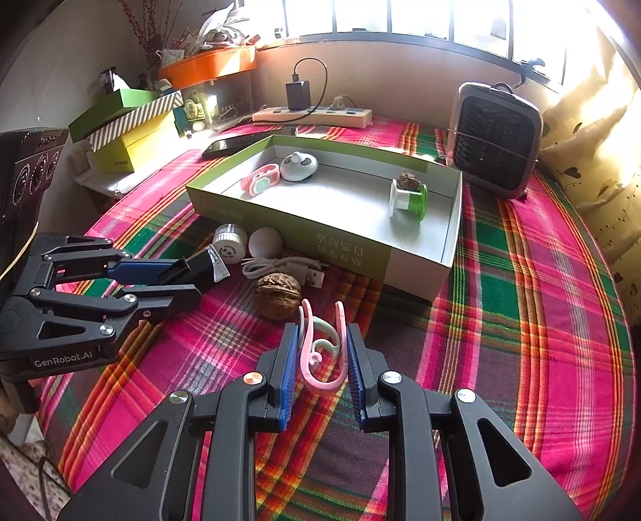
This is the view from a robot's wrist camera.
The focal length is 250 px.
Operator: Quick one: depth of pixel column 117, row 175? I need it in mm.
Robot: 399 mm
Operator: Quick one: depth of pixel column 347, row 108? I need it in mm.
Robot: 437 mm
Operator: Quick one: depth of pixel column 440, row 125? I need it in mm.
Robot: 438 mm
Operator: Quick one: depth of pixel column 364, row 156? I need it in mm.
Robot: 250 mm
